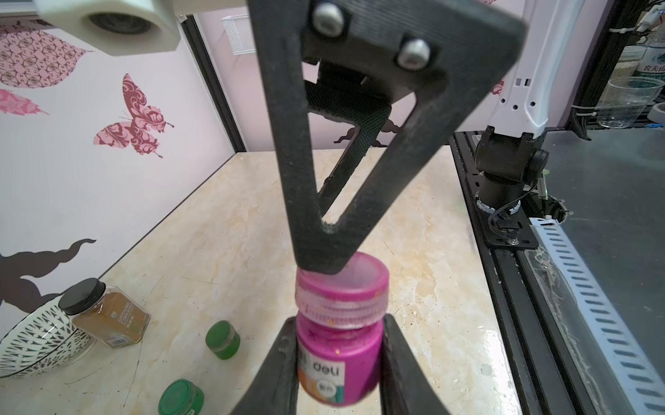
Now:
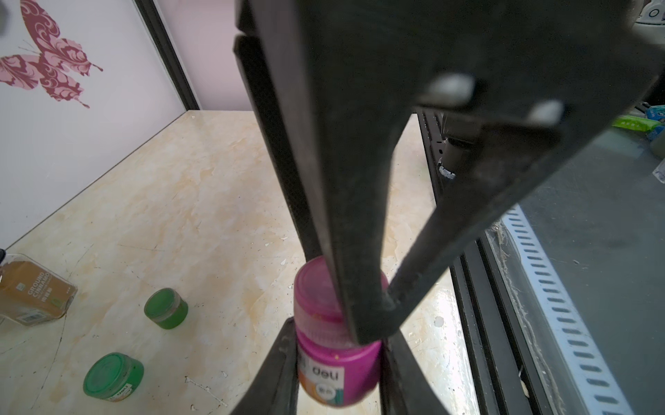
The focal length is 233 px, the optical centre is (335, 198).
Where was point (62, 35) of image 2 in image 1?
[148, 103]
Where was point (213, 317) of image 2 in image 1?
[262, 350]
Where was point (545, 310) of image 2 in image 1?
[612, 365]
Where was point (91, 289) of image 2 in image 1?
[161, 317]
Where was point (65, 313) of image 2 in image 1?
[141, 338]
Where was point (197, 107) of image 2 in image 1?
[245, 149]
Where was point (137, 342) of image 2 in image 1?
[198, 370]
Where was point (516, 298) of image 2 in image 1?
[575, 348]
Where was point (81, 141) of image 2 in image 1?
[155, 185]
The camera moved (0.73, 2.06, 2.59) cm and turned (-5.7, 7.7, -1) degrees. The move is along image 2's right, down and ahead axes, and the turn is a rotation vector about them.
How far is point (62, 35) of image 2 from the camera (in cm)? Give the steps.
In image 1: (148, 103)
Lens distortion: small, but non-square pixels can throw off triangulation
Estimated depth: about 47.0 cm
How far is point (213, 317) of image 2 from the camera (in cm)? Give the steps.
In image 1: (262, 350)
Lens distortion: small, but non-square pixels can throw off triangulation
Estimated depth: about 29.0 cm
